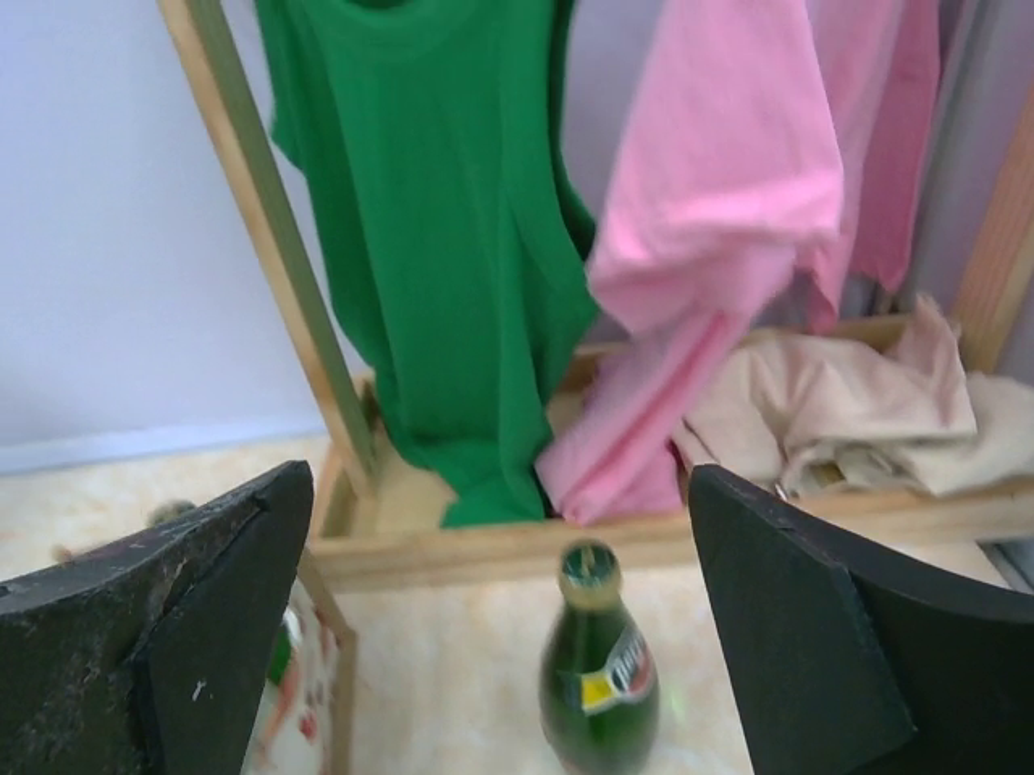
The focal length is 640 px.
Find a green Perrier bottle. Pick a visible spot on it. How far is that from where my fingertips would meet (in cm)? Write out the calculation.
Where the fingertips would meet: pixel (500, 478), depth ≈ 14.9 cm
Green Perrier bottle: pixel (598, 678), depth ≈ 30.5 cm
Ahead = object depth − fingertip depth = 30.5 − 14.9 = 15.6 cm
Right of the fingertips ≈ 4.3 cm
Down from the fingertips ≈ 11.8 cm
Total distance = √(ahead² + right² + down²) = √(15.6² + 4.3² + 11.8²) = 20.0 cm
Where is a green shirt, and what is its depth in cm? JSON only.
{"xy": [417, 121], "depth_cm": 33.3}
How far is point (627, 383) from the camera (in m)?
0.39
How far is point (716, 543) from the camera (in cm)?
13.0
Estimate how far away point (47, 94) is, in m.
0.50
